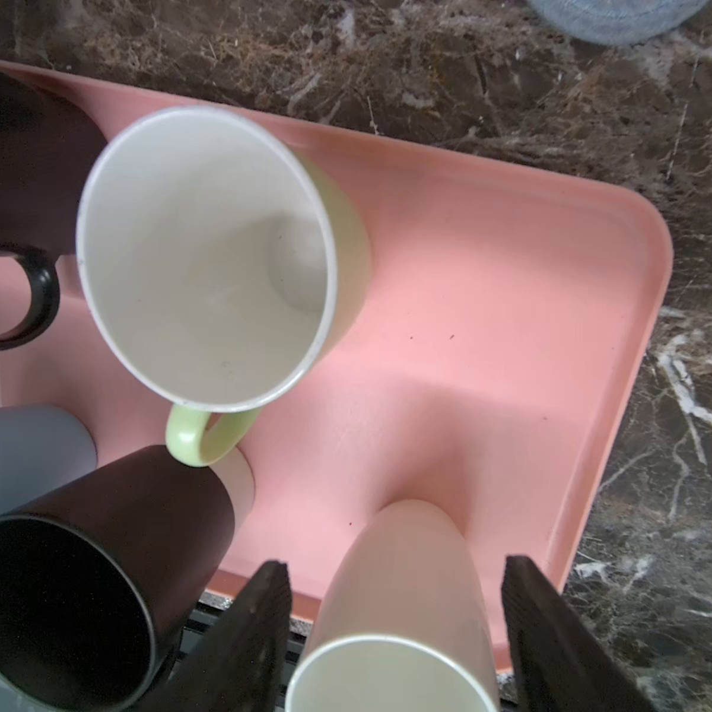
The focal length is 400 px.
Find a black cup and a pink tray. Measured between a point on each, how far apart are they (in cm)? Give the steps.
Black cup: at (83, 574), depth ≈ 20.6 cm
Pink tray: at (463, 404), depth ≈ 22.3 cm
Offset across the image ≈ 21.5 cm
Depth offset = 22.3 − 20.6 = 1.7 cm
Distance = √(offset across the image² + depth offset²) = √(21.5² + 1.7²) = 21.6 cm
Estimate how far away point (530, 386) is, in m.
0.216
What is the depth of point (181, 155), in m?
0.121
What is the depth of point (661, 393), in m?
0.211
